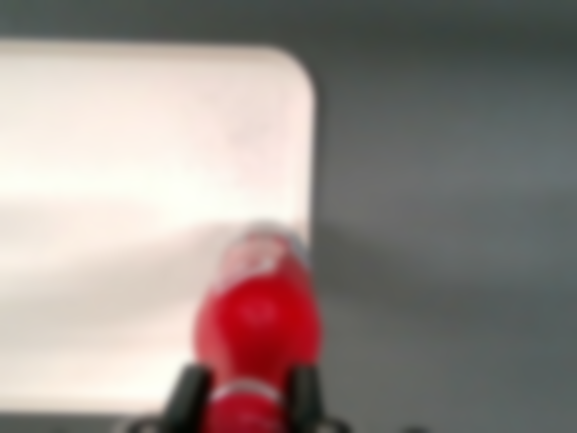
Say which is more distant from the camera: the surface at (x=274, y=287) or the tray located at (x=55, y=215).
tray located at (x=55, y=215)
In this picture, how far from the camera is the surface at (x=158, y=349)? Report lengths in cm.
35.8
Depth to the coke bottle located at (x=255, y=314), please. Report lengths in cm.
16.7
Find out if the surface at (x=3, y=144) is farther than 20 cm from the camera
yes
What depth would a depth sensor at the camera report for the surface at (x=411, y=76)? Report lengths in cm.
33.5
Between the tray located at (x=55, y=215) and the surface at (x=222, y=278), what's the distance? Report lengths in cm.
19.7
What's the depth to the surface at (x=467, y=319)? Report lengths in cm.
37.1
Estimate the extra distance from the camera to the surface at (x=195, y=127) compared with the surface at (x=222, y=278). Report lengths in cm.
13.3
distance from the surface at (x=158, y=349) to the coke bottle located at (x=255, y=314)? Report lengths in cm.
22.0
